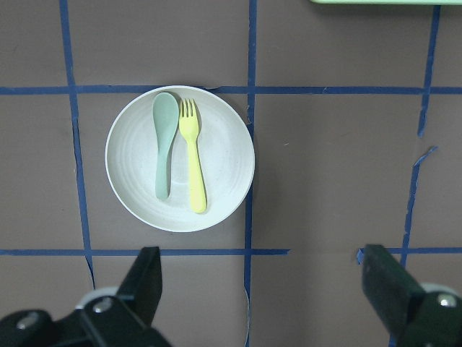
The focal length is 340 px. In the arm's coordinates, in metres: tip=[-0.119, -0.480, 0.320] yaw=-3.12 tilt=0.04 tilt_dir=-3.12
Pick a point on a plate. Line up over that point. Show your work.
Plate: pixel (227, 155)
Spot straight below the gripper: (241, 154)
Offset right in the image ≈ -0.019 m
Offset up in the image ≈ -0.002 m
Image right, in the arm's axes = (cos(yaw), sin(yaw)) = (cos(-3.12), sin(-3.12)) = (-1.000, -0.022)
Image up, in the arm's axes = (-sin(yaw), cos(yaw)) = (0.022, -1.000)
Move = offset right × image right + offset up × image up = -0.019 × (-1.000, -0.022) + (-0.002) × (0.022, -1.000) = (0.019, 0.002) m
Target = tip + move = (-0.119, -0.480) + (0.019, 0.002) = (-0.100, -0.478) m
Length of the move = √(0.019² + 0.002²) = 0.019 m
Lined up before moving (within 0.02 m)? 0.019 < 0.02, so yes
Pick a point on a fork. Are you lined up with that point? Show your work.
Fork: pixel (188, 124)
Spot straight below the gripper: (241, 154)
Offset right in the image ≈ -0.068 m
Offset up in the image ≈ 0.042 m
Image right, in the arm's axes = (cos(yaw), sin(yaw)) = (cos(-3.12), sin(-3.12)) = (-1.000, -0.022)
Image up, in the arm's axes = (-sin(yaw), cos(yaw)) = (0.022, -1.000)
Move = offset right × image right + offset up × image up = -0.068 × (-1.000, -0.022) + 0.042 × (0.022, -1.000) = (0.069, -0.041) m
Target = tip + move = (-0.119, -0.480) + (0.069, -0.041) = (-0.050, -0.521) m
Length of the move = √(0.069² + (-0.041)²) = 0.080 m
Lined up (within 0.02 m)? 0.080 ≥ 0.02, so no
